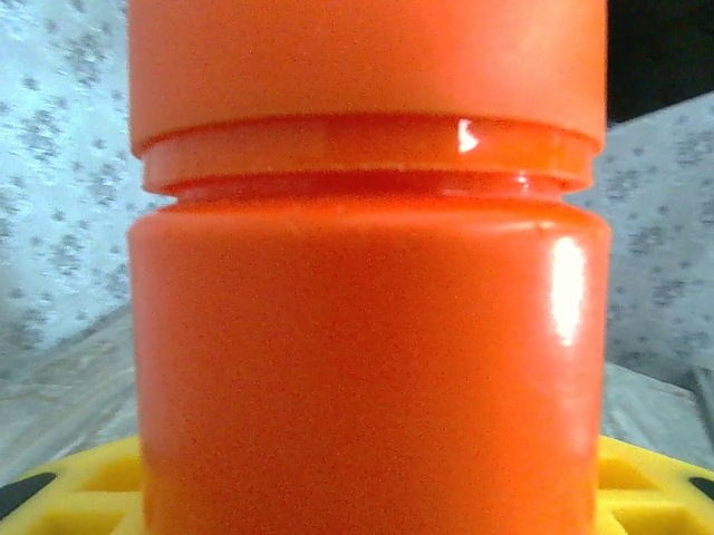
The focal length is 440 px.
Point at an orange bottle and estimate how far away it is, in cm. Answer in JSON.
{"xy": [368, 279], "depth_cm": 4.3}
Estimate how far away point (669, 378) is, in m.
0.66
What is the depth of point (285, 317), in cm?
4.4
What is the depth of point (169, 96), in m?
0.05
